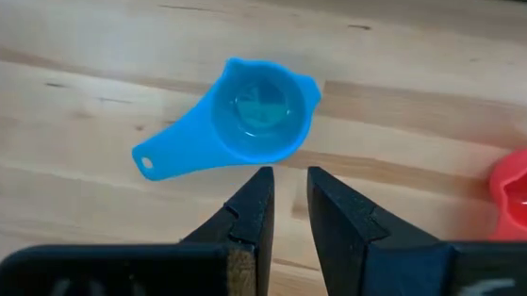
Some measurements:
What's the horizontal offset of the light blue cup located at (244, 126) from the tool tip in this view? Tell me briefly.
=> I'd say 0.024 m left.
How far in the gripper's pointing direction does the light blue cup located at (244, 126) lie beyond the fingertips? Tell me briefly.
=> About 0.102 m, forward only.
